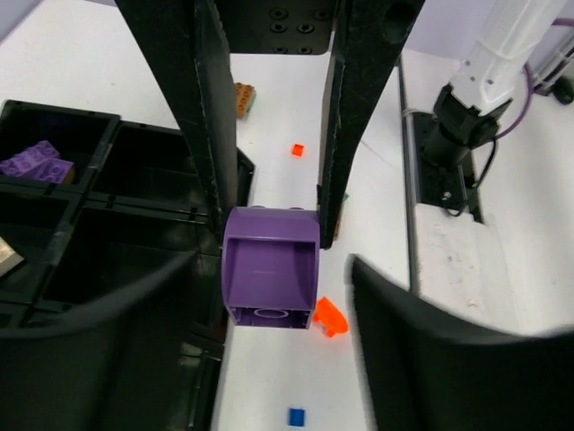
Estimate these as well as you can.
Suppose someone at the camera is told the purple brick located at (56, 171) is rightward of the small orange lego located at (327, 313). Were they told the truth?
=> no
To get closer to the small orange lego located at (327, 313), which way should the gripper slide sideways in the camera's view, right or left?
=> right
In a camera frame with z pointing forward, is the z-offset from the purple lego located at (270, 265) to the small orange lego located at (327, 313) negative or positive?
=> positive
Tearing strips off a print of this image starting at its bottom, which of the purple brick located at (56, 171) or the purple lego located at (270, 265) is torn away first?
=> the purple lego
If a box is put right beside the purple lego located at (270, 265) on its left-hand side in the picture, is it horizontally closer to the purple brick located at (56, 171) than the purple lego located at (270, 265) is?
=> yes
